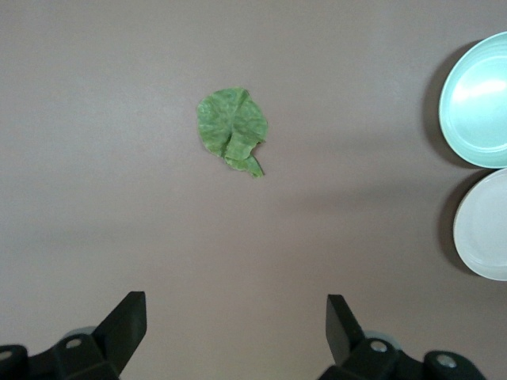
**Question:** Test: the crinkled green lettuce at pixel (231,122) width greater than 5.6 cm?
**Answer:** yes

